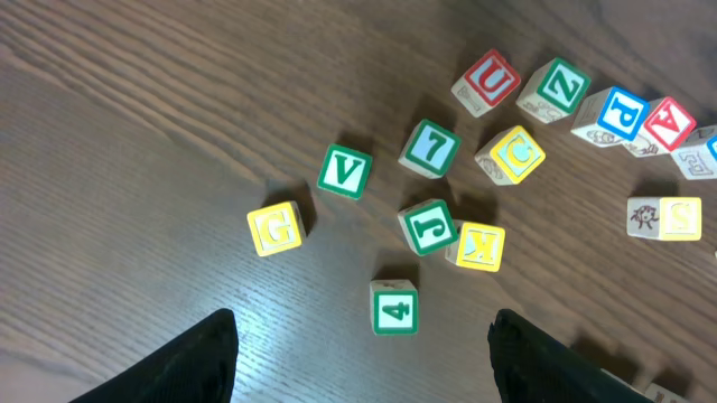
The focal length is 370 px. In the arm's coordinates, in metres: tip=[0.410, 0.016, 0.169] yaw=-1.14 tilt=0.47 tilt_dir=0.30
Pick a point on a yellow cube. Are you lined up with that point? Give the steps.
Yellow cube: pixel (275, 219)
Where the gripper would land: (343, 250)
Gap right in the picture ≈ -0.046 m
Gap up in the picture ≈ 0.023 m
Picture right, in the arm's axes = (cos(yaw), sin(yaw)) = (cos(-1.14), sin(-1.14)) = (0.418, -0.909)
Picture up, in the arm's axes = (-sin(yaw), cos(yaw)) = (0.909, 0.418)
Move = gap right × picture right + gap up × picture up = -0.046 × (0.418, -0.909) + 0.023 × (0.909, 0.418) = (0.002, 0.051) m
New position = tip + move = (0.410, 0.016) + (0.002, 0.051) = (0.412, 0.067) m
Length of the move = √(0.002² + 0.051²) = 0.051 m
Lined up (within 0.02 m)? 0.051 ≥ 0.02, so no
